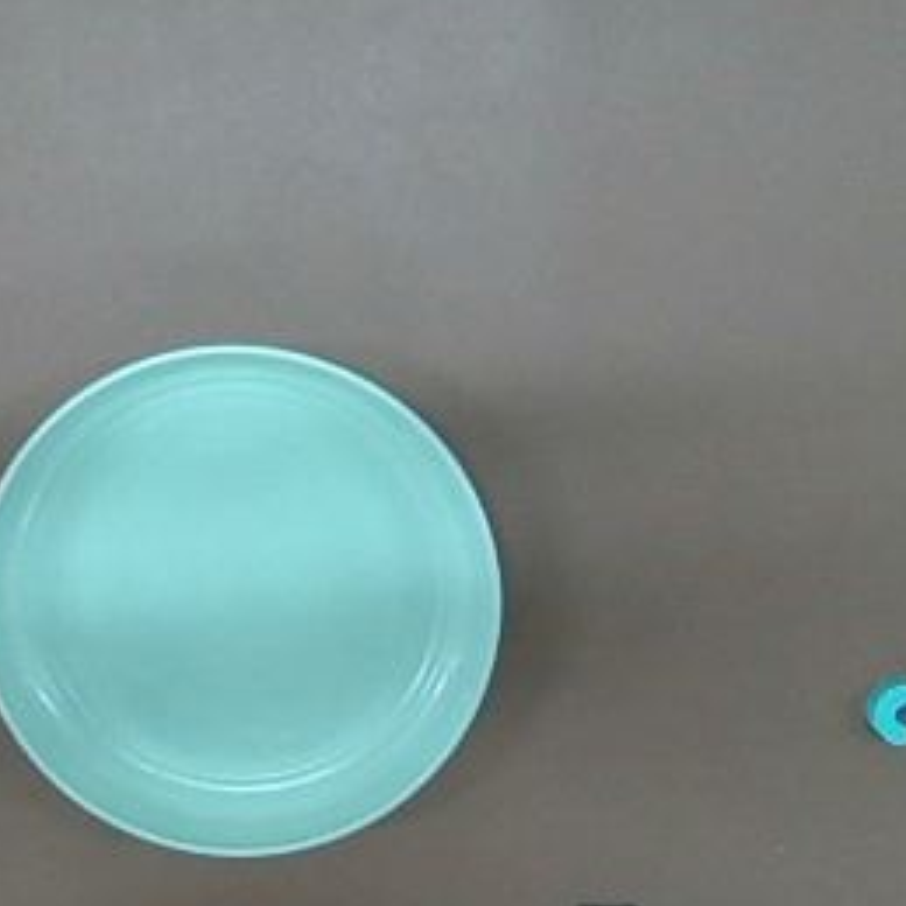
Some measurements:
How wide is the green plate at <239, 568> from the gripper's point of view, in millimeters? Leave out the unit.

197

